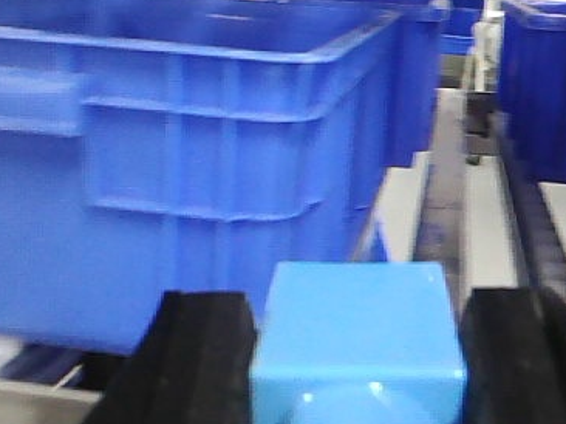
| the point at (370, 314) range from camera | 106mm |
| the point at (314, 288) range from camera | 112mm |
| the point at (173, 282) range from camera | 387mm |
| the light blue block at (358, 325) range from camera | 104mm |
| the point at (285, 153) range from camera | 349mm |
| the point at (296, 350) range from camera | 99mm |
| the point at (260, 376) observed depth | 98mm |
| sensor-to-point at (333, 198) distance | 454mm |
